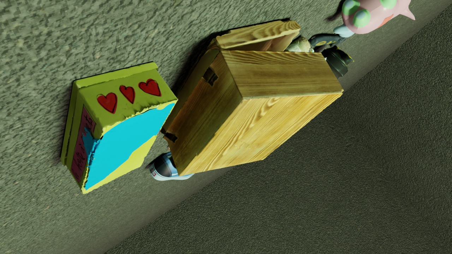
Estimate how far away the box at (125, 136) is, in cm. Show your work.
Edge pixels: (154, 62), (83, 193)
Actual size across the view ≈ 22.5 cm
Apparent size = √((154 - 83)² + (193 - 62)²) = 149 px
Focal length ≈ 320 px
Distance from the camera = focal length · actual size / apparent size = 320 · 22.5 / 149 = 48.3 cm
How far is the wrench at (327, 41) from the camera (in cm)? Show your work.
Edge pixels: (309, 40), (345, 39)
Actual size across the view ≈ 10.4 cm
Apparent size = √((345 - 309)² + (40 - 39)²) = 36 px
Distance from the camera = focal length · actual size / apparent size = 320 · 10.4 / 36 = 92.4 cm
